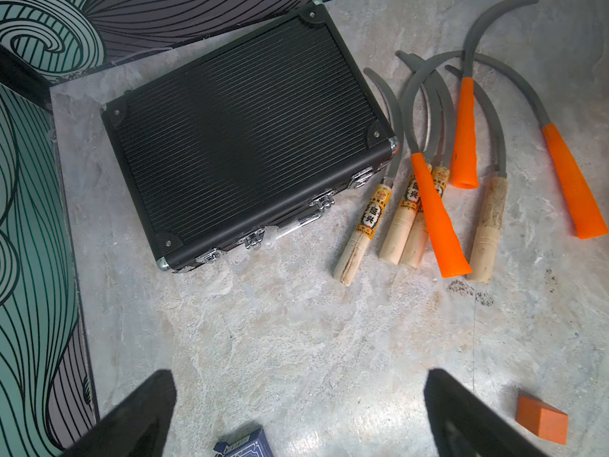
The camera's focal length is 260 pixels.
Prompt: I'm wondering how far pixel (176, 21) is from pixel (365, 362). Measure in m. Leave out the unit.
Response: 0.51

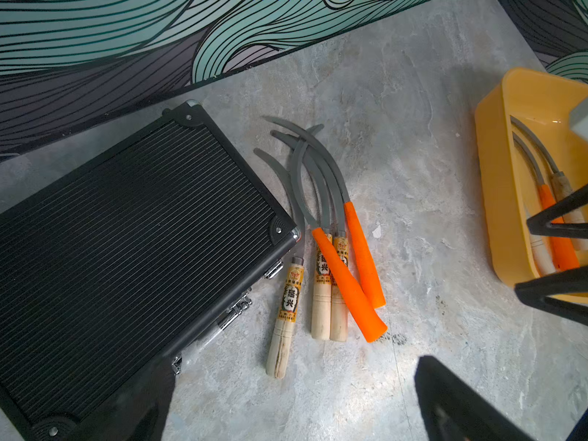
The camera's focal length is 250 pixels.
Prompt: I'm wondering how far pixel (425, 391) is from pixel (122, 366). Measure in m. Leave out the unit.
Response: 0.26

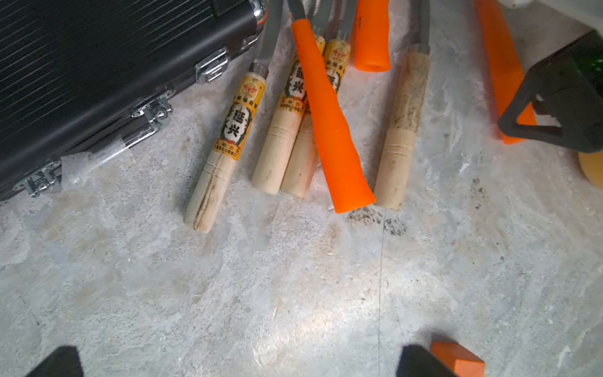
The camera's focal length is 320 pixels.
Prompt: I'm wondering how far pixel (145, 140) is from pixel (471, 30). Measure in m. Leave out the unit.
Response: 0.31

